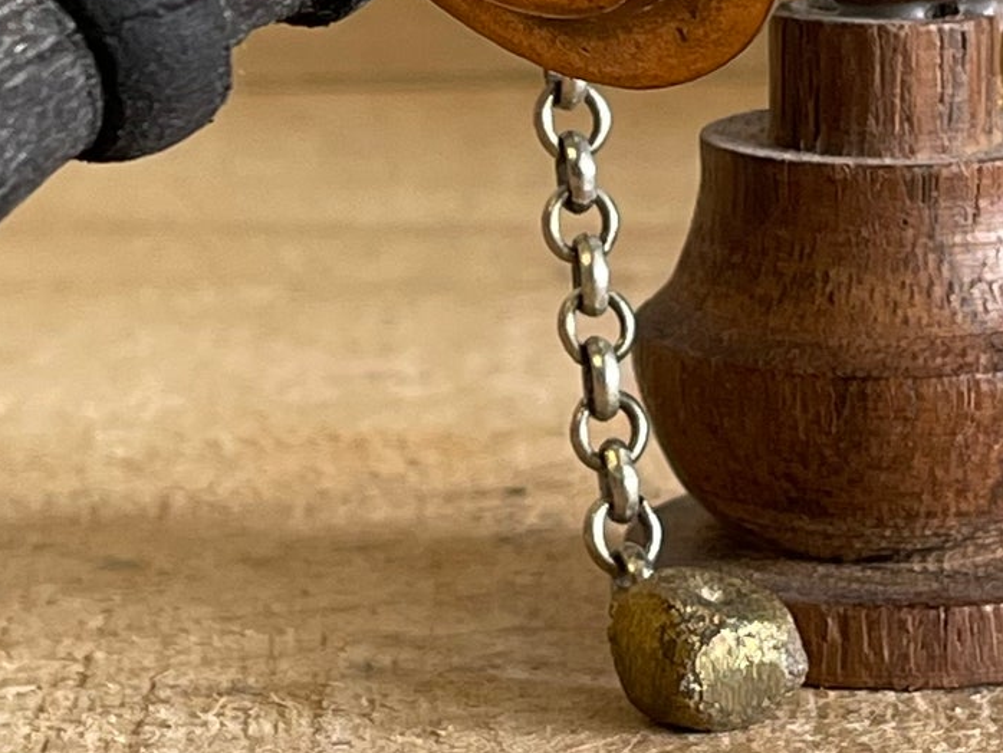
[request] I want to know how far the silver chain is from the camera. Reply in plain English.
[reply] The depth of the silver chain is 13.3 in.
